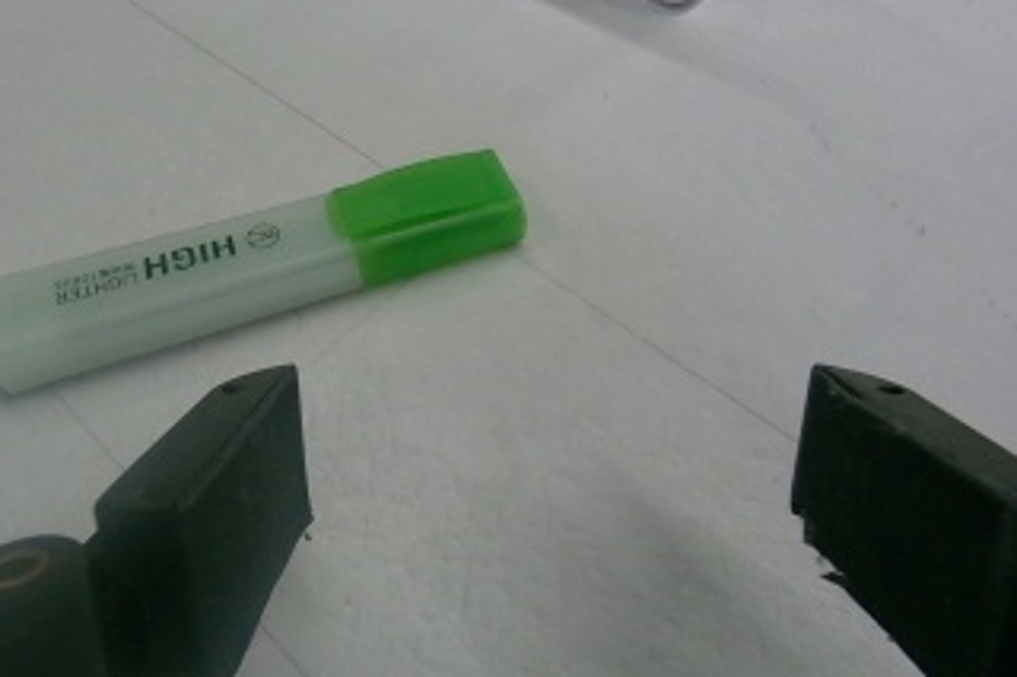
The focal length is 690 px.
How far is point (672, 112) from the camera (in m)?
0.192
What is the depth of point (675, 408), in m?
0.145
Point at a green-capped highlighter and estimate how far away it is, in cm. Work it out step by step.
Pixel: (55, 319)
Edges: (220, 223), (246, 319)
Apparent size = √((246 − 220)² + (319 − 223)²) = 99 px
Physical size ≈ 2.2 cm
Depth = focal length × physical size ÷ apparent size = 690 × 2.2 ÷ 99 = 15.3 cm
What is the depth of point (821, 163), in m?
0.182
